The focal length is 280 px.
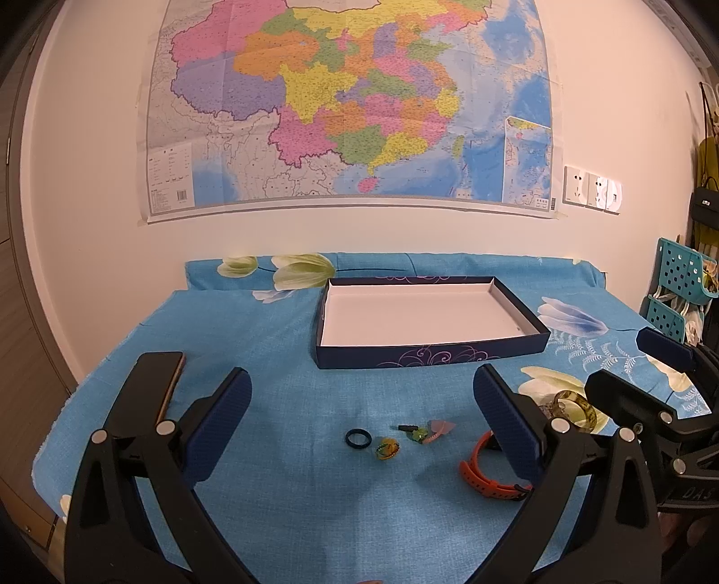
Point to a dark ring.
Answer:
(358, 438)

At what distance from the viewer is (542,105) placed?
405mm

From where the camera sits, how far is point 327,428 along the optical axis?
224mm

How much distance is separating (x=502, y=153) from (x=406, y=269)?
315 millimetres

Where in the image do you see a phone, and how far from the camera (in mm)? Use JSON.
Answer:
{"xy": [173, 382], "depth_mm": 246}

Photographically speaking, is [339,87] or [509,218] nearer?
[339,87]

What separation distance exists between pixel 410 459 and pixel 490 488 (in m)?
0.071

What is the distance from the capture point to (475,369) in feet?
0.961

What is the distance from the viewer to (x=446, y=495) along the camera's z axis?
158 millimetres

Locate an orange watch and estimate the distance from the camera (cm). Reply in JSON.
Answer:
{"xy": [488, 476], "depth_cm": 16.8}

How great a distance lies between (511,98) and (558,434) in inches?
24.12

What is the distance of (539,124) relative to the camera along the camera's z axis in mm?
424

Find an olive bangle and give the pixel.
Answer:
(580, 411)

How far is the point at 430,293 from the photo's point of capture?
460 mm

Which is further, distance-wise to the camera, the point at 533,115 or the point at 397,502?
the point at 533,115

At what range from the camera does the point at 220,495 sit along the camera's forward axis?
14.7 cm

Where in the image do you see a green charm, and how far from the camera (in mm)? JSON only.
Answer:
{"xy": [416, 434], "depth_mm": 210}

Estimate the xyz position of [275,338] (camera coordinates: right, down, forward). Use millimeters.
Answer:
(-113, 64, 346)

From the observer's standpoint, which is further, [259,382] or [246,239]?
[246,239]

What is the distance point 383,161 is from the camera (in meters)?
0.467

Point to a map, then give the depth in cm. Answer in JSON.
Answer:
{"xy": [351, 103], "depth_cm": 41.8}

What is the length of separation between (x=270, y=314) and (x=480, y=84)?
22.74 inches

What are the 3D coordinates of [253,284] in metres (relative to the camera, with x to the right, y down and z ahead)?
(-0.213, -0.012, 0.518)
